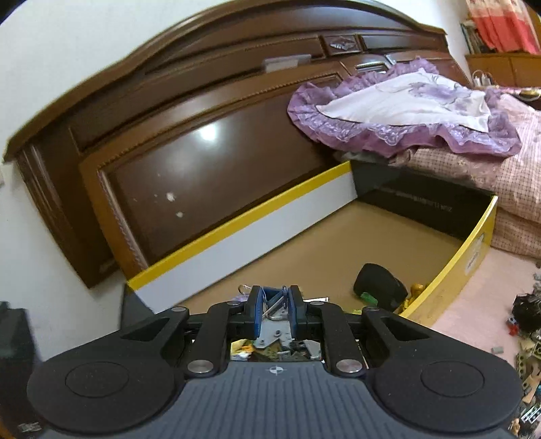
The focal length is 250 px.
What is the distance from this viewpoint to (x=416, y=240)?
0.37 metres

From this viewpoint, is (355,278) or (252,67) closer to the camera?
(355,278)

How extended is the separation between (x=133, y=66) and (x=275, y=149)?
42.4 centimetres

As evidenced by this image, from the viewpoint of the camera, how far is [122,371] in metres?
0.05

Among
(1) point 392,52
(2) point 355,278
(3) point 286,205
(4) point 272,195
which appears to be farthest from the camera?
(1) point 392,52

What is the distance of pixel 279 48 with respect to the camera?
2.011 ft

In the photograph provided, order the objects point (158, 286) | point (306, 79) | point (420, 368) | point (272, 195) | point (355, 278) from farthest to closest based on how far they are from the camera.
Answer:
1. point (306, 79)
2. point (272, 195)
3. point (158, 286)
4. point (355, 278)
5. point (420, 368)

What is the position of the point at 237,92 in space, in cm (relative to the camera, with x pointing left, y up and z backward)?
(9.2, 33.1, -53.2)

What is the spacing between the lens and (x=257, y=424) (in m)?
0.04

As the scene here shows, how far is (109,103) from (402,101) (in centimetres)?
70.6

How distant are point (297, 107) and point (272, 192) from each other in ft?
0.75

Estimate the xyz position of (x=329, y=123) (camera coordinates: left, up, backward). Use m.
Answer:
(-0.125, 0.252, -0.540)

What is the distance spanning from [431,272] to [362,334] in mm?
288

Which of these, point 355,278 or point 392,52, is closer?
point 355,278

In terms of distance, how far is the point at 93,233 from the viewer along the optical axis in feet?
1.72

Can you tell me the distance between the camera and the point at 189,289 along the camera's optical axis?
43.7 centimetres

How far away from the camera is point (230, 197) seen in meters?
0.51

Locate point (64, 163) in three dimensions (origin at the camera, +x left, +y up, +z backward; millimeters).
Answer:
(519, 168, -441)

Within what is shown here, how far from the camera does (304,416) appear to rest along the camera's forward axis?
4.0cm

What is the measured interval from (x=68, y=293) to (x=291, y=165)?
70.7 cm

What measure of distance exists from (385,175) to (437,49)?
132.7 cm

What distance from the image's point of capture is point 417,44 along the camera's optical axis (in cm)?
88.0

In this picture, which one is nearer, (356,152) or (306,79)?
(356,152)
